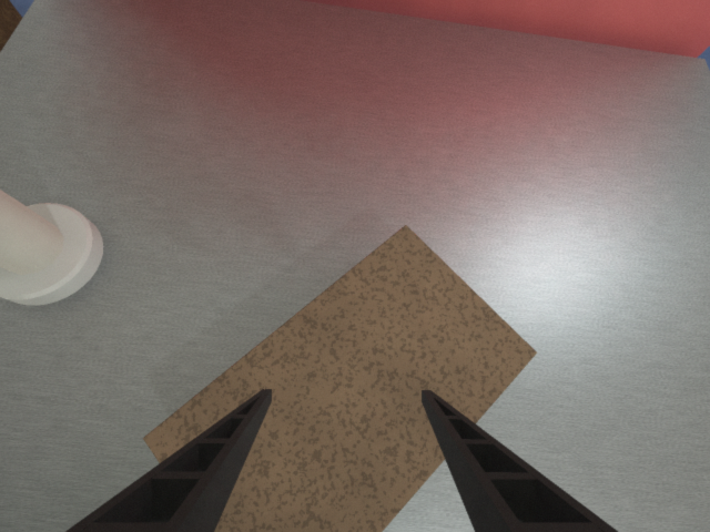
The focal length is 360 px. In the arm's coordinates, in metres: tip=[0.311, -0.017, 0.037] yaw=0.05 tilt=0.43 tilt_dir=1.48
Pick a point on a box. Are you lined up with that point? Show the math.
Box: at (355, 394)
Going straight down, the gripper lands at: (337, 401)
Error right in the picture ≈ 0.011 m
Error up in the picture ≈ 0.005 m
Picture right, in the arm's axes = (cos(yaw), sin(yaw)) = (cos(0.05), sin(0.05)) = (0.999, 0.050)
Picture up, in the arm's axes = (-sin(yaw), cos(yaw)) = (-0.050, 0.999)
Move = error right · picture right + error up · picture up = 0.011 · (0.999, 0.050) + 0.005 · (-0.050, 0.999) = (0.011, 0.006) m
Goal = tip + move = (0.311, -0.017) + (0.011, 0.006) = (0.322, -0.011) m
Length of the move = √(0.011² + 0.006²) = 0.013 m
Lined up (within 0.02 m)? 0.013 < 0.02, so yes
